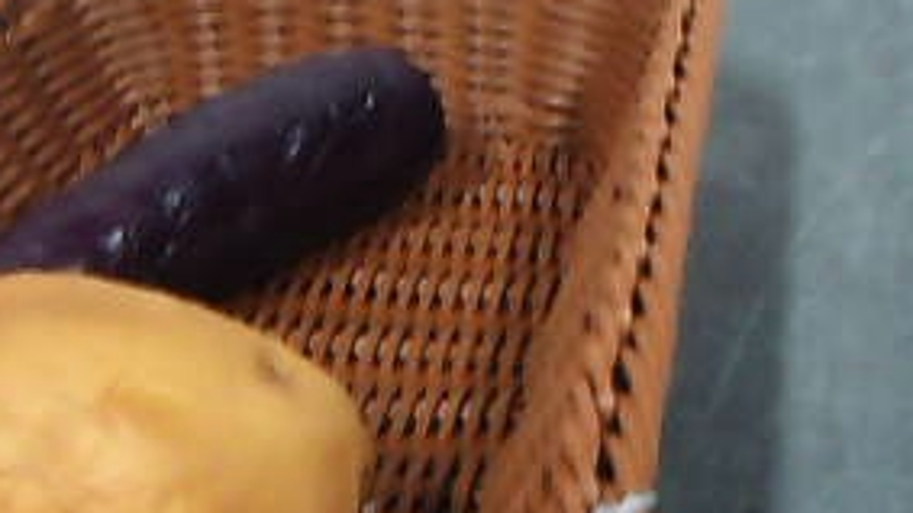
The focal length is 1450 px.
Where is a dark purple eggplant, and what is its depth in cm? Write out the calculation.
Location: (285, 162)
Opposite edges: (167, 127), (248, 282)
Span in pixels = √((248 - 167)² + (282 - 127)²) = 175 px
Actual span ≈ 3.8 cm
Distance from the camera = focal length × actual span / span in pixels = 1450 × 3.8 / 175 = 31.5 cm
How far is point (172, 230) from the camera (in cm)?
29.9
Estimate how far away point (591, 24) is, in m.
0.367
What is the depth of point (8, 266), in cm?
28.3
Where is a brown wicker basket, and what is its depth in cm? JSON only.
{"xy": [495, 324], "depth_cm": 32.7}
